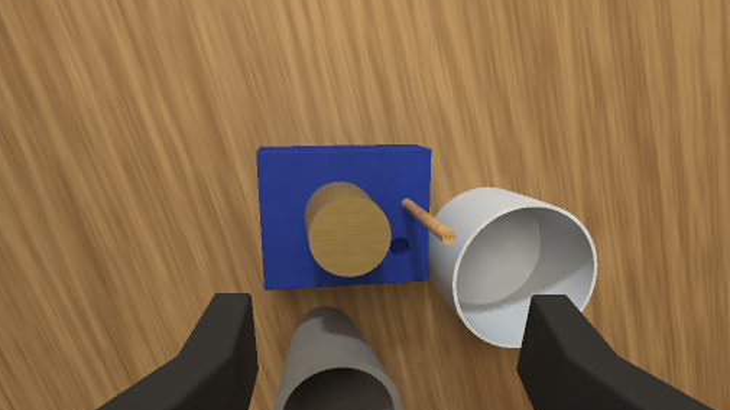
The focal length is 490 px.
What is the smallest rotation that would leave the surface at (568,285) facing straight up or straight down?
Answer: 89 deg
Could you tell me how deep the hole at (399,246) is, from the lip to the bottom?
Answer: 0.6 cm
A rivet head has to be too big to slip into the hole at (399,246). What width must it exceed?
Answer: 1.0 cm
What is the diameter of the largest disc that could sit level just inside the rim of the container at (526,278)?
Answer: 7.4 cm
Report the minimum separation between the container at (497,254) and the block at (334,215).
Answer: 0.7 cm
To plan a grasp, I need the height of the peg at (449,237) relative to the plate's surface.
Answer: 6.8 cm
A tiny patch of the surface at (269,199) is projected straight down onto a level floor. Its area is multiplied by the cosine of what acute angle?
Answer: 0 deg
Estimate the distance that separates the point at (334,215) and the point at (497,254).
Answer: 13.8 cm
